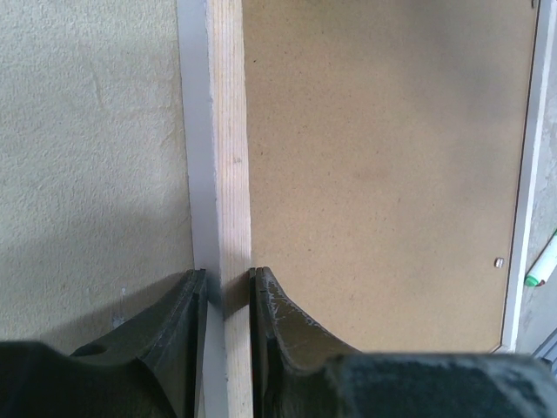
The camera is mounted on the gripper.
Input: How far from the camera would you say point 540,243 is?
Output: 45.7 centimetres
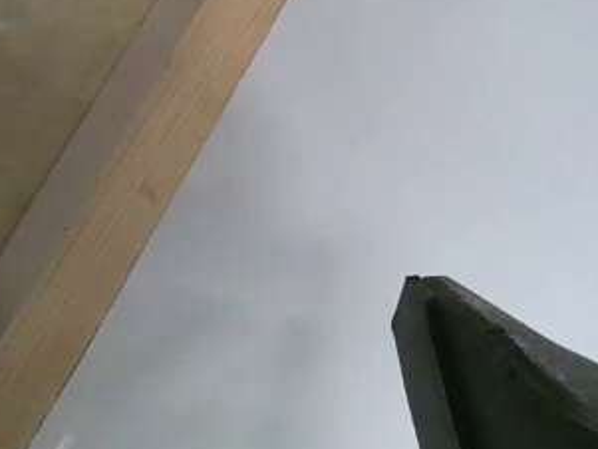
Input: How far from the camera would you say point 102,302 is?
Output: 15.1 centimetres
